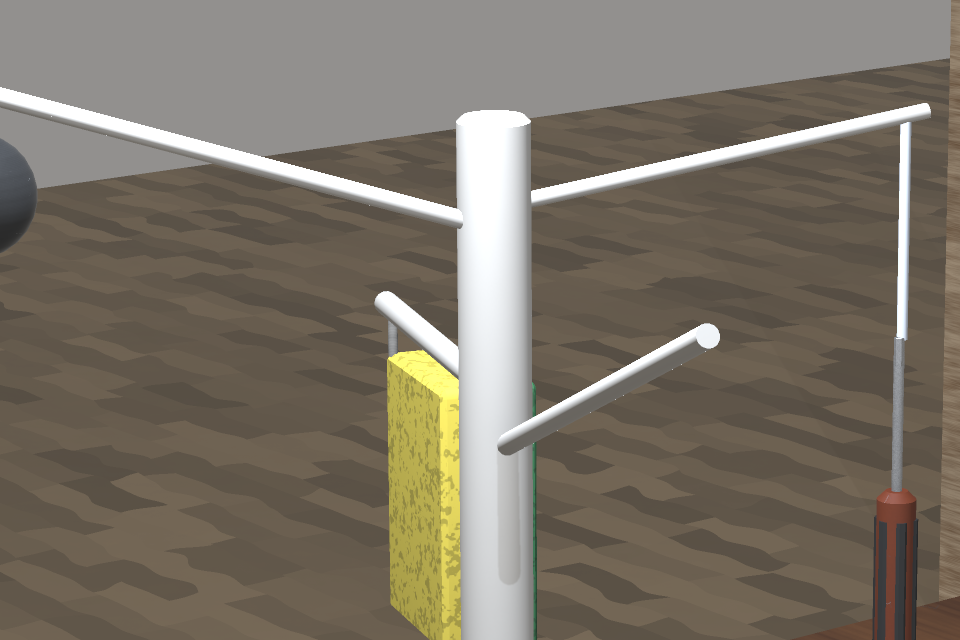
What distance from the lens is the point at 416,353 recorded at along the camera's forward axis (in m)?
1.366

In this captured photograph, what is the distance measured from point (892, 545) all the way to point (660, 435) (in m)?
2.976

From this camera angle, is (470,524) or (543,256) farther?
(543,256)

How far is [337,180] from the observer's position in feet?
4.020

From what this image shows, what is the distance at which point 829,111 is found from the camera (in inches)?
248.54

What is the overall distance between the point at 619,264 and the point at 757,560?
4.578ft

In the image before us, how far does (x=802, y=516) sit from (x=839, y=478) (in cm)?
15.5

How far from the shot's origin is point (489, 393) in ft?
4.101

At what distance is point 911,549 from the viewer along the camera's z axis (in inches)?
51.99

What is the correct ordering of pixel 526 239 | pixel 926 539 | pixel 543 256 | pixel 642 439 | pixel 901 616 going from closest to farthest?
pixel 526 239 → pixel 901 616 → pixel 926 539 → pixel 642 439 → pixel 543 256

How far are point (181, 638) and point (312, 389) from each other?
95.6cm

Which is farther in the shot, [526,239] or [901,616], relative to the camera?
[901,616]

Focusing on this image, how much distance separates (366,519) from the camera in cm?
397.2

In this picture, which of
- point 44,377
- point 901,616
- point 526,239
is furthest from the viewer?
point 44,377

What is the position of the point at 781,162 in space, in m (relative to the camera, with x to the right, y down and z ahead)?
(0.470, -0.245, 5.879)

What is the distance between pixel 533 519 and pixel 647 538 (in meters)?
2.572

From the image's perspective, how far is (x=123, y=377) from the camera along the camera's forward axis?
457.8cm

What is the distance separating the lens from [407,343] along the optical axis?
15.537 feet

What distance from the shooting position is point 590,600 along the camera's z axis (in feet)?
12.111

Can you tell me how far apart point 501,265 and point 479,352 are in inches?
1.20

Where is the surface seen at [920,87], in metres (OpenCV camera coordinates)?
(0.763, -0.403, 6.534)

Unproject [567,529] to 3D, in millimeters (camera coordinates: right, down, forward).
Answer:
(91, 218, 3930)
